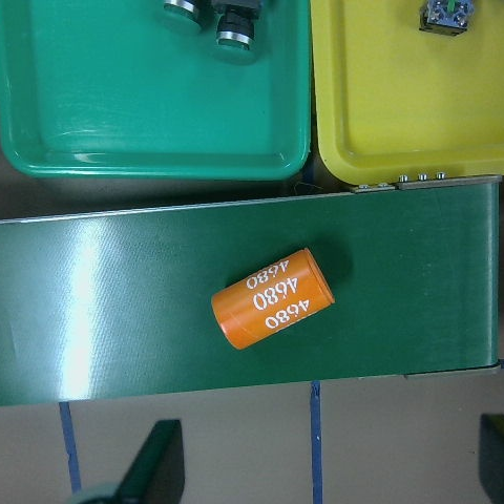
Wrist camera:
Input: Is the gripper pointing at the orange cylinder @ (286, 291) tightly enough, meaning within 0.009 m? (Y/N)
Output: N
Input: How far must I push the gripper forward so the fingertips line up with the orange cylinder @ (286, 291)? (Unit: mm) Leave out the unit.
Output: 189
